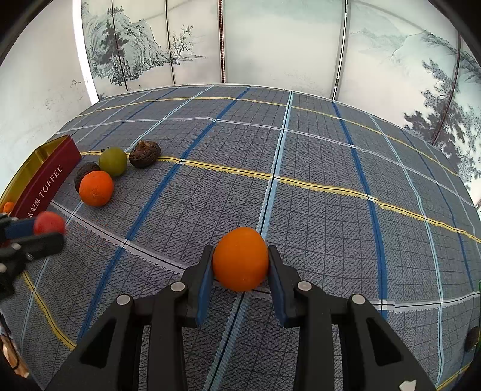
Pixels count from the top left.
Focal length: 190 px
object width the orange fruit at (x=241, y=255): 3.2 cm
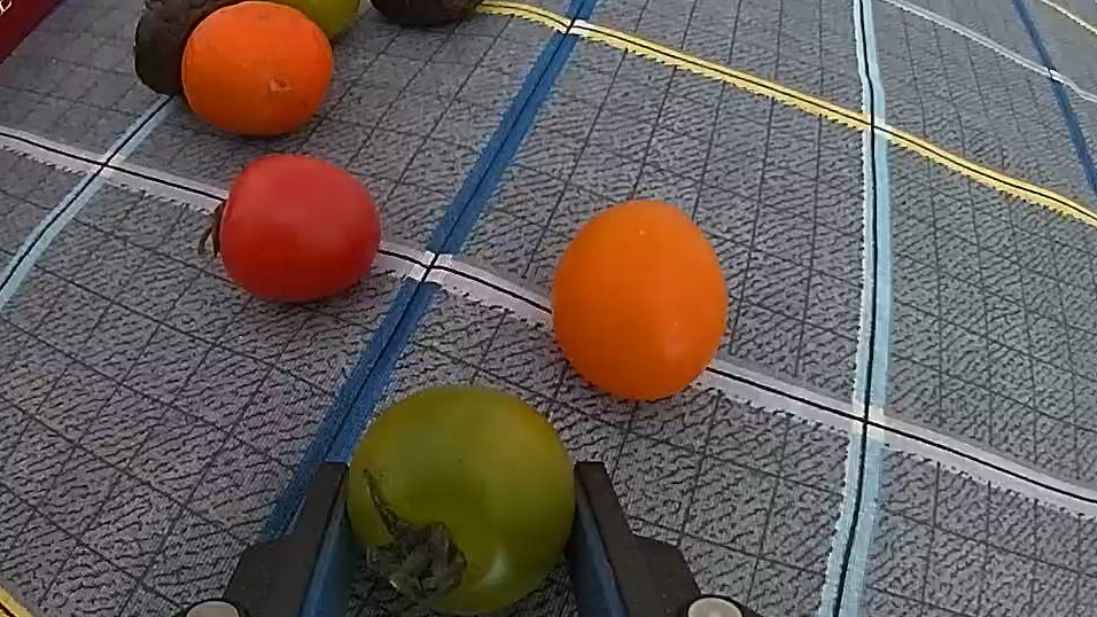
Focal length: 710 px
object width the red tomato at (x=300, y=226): 3.3 cm
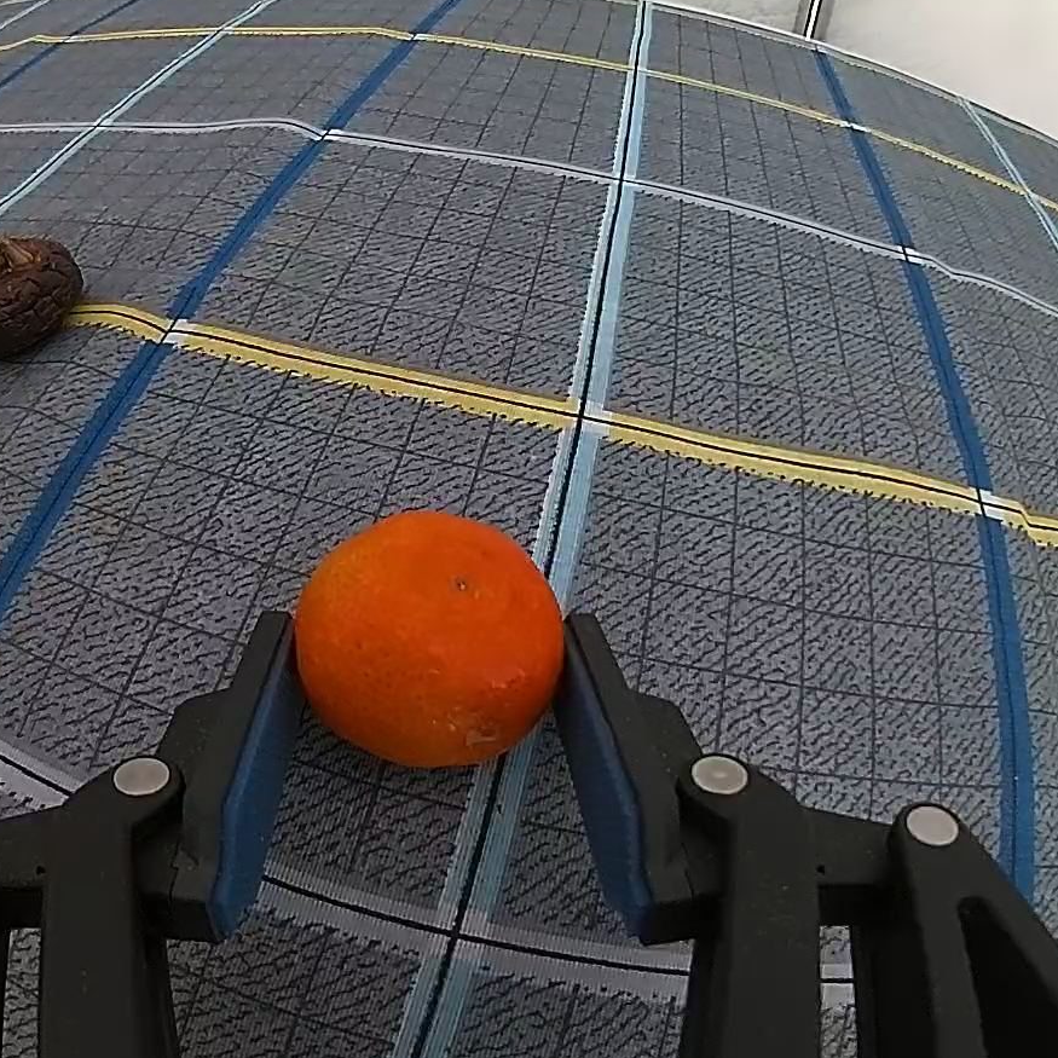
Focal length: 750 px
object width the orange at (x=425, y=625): 3.8 cm
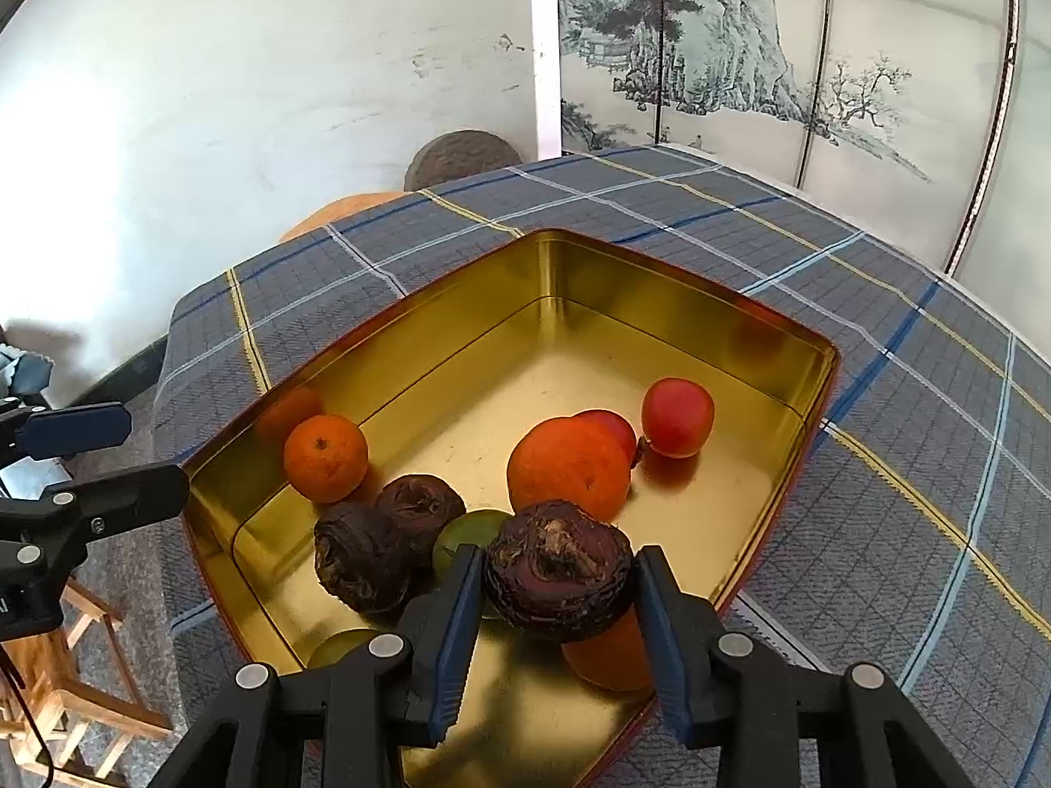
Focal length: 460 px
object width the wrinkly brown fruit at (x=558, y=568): 3.7 cm
